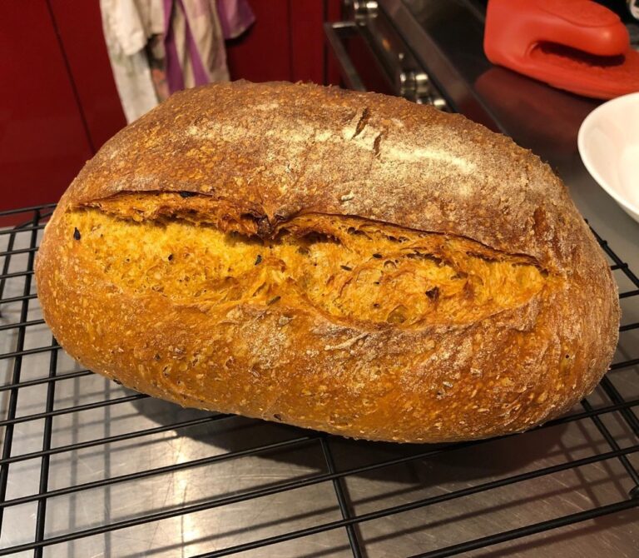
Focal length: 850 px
* **the point at [465, 166] depth (from camera) (cm):** 38.9
* **the loaf of bread at [331, 265] observed depth (cm):** 39.2
* **the point at [450, 343] range from camera (cm):** 36.2
* **the point at [359, 292] depth estimate (cm):** 38.2
* **viewer distance to the point at [133, 359] (cm):** 38.8
